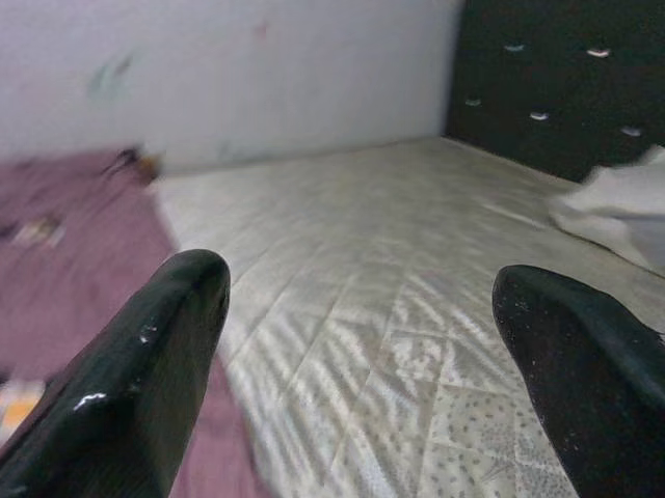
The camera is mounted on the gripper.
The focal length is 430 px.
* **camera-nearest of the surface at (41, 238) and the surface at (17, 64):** The surface at (41, 238)
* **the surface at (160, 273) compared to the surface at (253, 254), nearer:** The surface at (160, 273)
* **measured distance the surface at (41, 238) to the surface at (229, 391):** 583 mm
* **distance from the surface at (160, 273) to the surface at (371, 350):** 557 mm
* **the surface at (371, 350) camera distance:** 616 mm
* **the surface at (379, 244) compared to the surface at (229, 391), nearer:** The surface at (229, 391)
